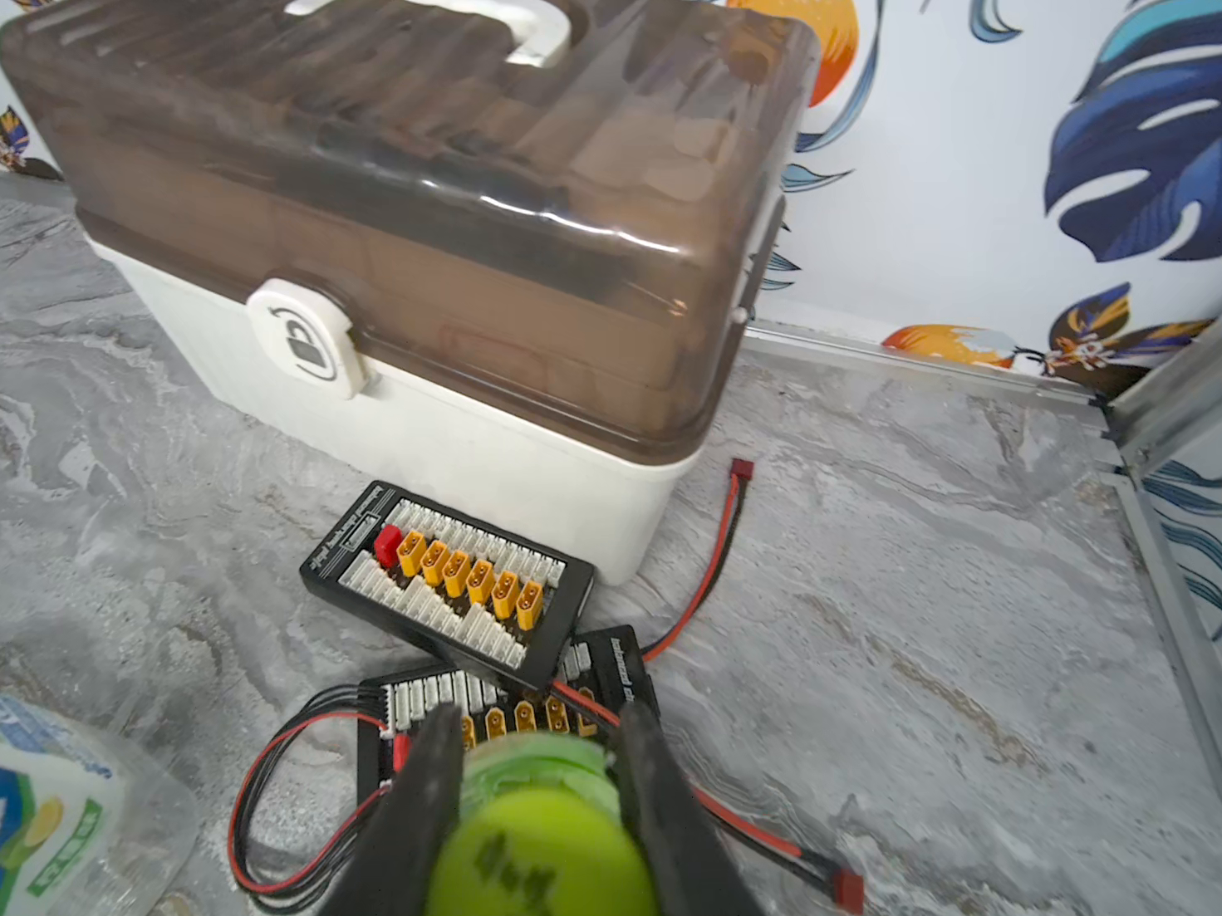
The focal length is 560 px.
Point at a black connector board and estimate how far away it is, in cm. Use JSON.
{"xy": [477, 594], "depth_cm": 27.7}
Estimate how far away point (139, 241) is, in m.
0.270
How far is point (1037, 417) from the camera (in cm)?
39.2
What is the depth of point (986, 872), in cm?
24.1
